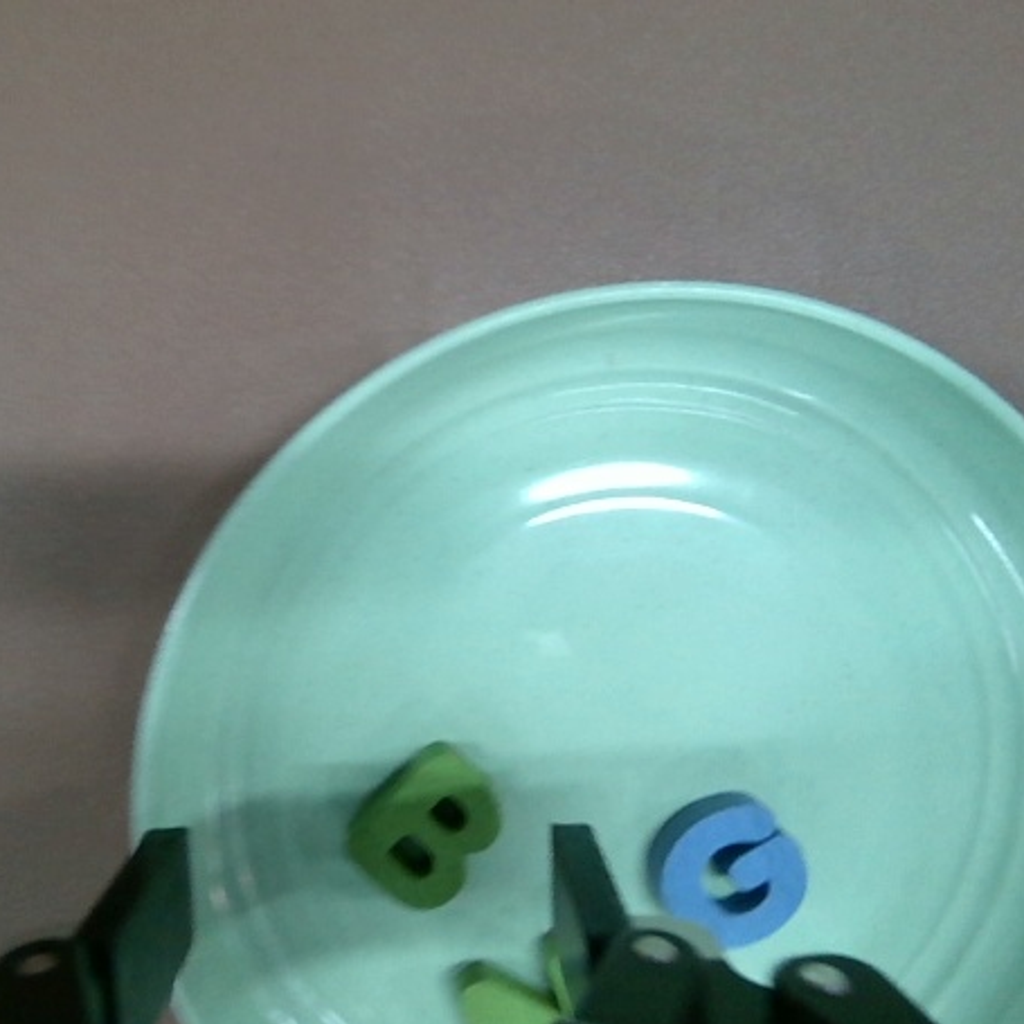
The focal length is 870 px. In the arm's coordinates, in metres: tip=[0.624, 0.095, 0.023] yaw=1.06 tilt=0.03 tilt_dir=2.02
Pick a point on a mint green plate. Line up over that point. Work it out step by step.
Mint green plate: pixel (658, 545)
Going straight down, the gripper lands at: (371, 828)
Offset right in the picture ≈ 0.061 m
Offset up in the picture ≈ 0.057 m
Picture right, in the arm's axes = (cos(yaw), sin(yaw)) = (cos(1.06), sin(1.06)) = (0.489, 0.872)
Picture up, in the arm's axes = (-sin(yaw), cos(yaw)) = (-0.872, 0.489)
Move = offset right × picture right + offset up × picture up = 0.061 × (0.489, 0.872) + 0.057 × (-0.872, 0.489) = (-0.020, 0.081) m
New position = tip + move = (0.624, 0.095) + (-0.020, 0.081) = (0.604, 0.176) m
Length of the move = √((-0.020)² + 0.081²) = 0.083 m
Lined up already (within 0.02 m)? 0.083 ≥ 0.02, so no
